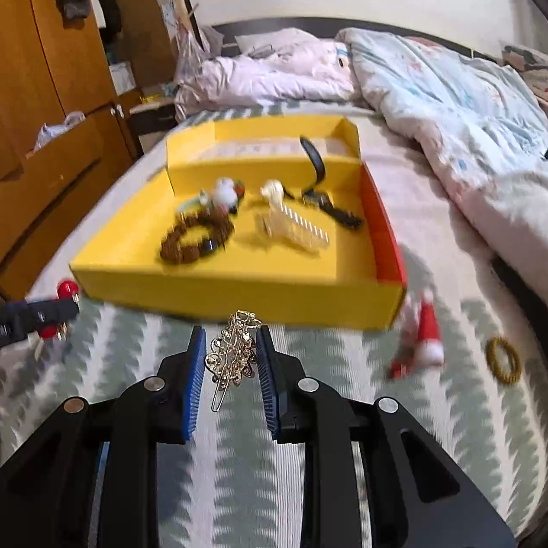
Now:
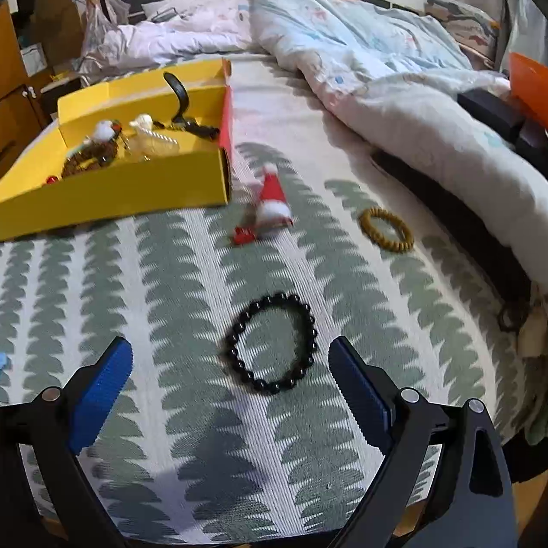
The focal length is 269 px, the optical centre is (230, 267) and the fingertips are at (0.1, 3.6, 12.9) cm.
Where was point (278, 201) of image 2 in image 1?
[437, 341]
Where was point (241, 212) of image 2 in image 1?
[396, 341]
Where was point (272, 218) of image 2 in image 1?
[432, 361]
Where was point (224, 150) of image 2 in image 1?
[404, 287]
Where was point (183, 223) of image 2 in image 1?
[342, 350]
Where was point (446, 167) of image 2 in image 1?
out of view
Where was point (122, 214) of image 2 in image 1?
[268, 319]
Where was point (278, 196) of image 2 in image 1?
[436, 334]
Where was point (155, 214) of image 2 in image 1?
[311, 333]
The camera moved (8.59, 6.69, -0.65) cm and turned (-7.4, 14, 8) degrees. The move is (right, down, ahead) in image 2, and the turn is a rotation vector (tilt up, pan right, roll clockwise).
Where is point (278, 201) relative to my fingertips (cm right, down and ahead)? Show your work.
In image 1: (437, 341)
Lens distortion: too large to triangulate
Estimated depth ≈ 20.8 cm
Right of the camera ≈ 3.9 cm
Down from the camera ≈ -5.3 cm
From the fingertips = (right, down, depth) - fingertips = (3.9, -5.3, 20.8) - (0.1, 3.6, 12.9) = (3.8, -8.9, 7.9) cm
Between the fingers? no
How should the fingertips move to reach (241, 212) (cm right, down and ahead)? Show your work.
In image 1: (396, 341)
Lens distortion: too large to triangulate
Estimated depth ≈ 23.1 cm
Right of the camera = (x - centre x) · depth / focal length = (241 - 230) · 23.1 / 269 = 0.9 cm
Down from the camera = (y - centre y) · depth / focal length = (212 - 267) · 23.1 / 269 = -4.7 cm
From the fingertips = (right, down, depth) - fingertips = (0.9, -4.7, 23.1) - (0.1, 3.6, 12.9) = (0.8, -8.3, 10.2) cm
Between the fingers? no
